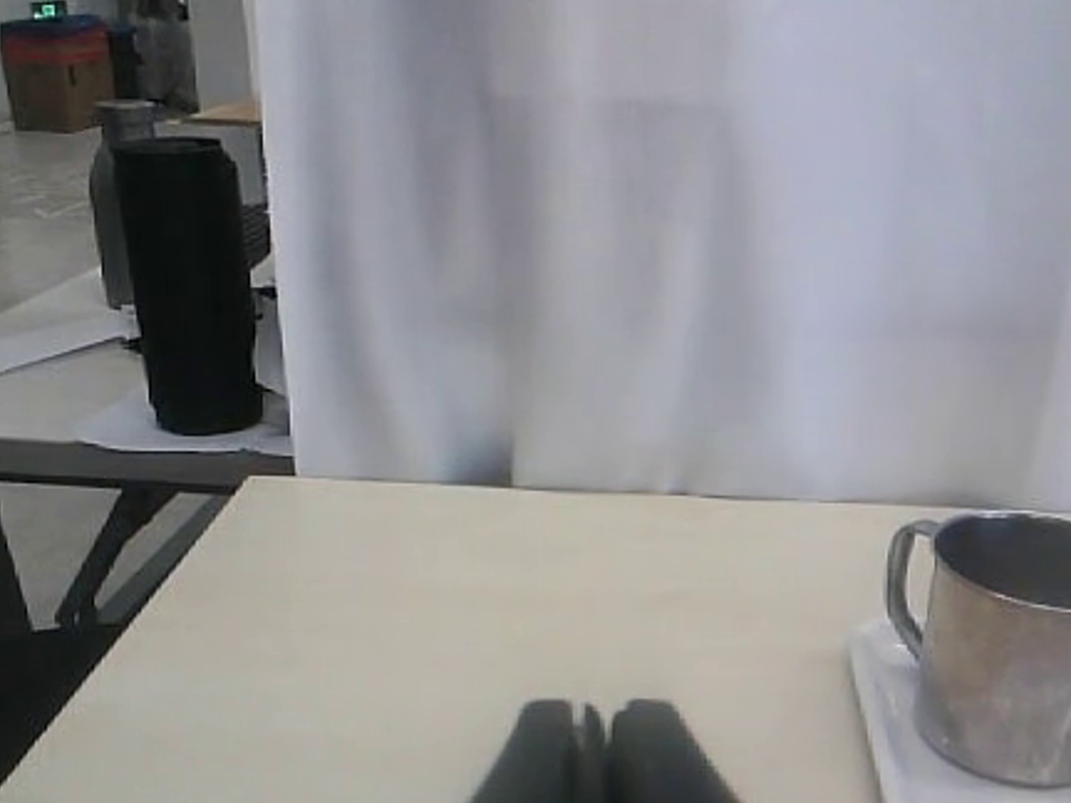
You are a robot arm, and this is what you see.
Hey, how wide's the black cylinder seen at (177, 179) in centimeters?
Answer:
To fit around the black cylinder seen at (177, 179), the fingers should spread 7.4 centimetres.
How much distance lies between the mug seen at (1025, 643) and the black cylinder seen at (177, 179), point to point in centimeters?
Answer:
As the crow flies, the mug seen at (1025, 643) to the black cylinder seen at (177, 179) is 61.3 centimetres.
Tell me how long the black cylinder seen at (177, 179) is, end to end. Answer in centimeters.
Answer:
Based on the photo, the length of the black cylinder seen at (177, 179) is estimated at 19.9 centimetres.
Depth to the black cylinder seen at (177, 179), please. Answer in centimeters.
Answer:
The black cylinder seen at (177, 179) appears at a camera distance of 80.1 centimetres.
